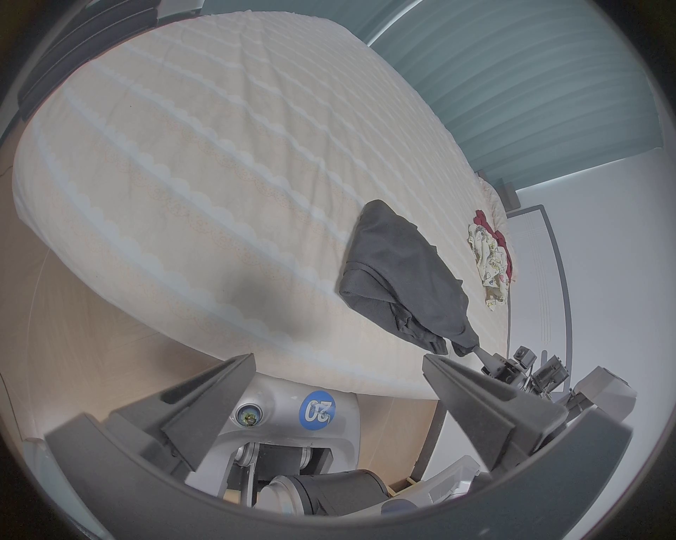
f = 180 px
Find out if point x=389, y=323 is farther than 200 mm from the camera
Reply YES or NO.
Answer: YES
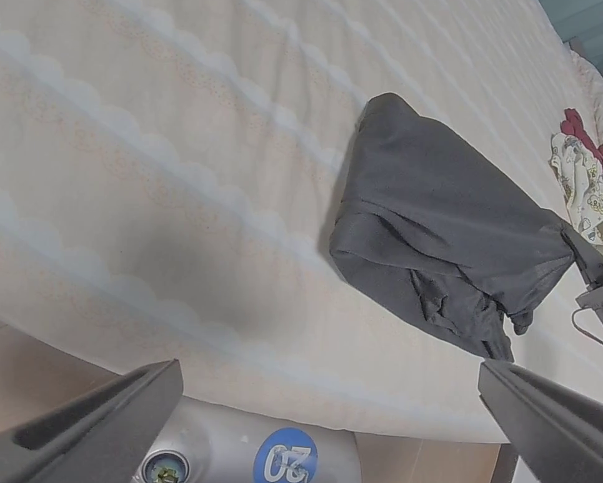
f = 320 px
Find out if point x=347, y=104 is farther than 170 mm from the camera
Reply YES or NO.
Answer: YES
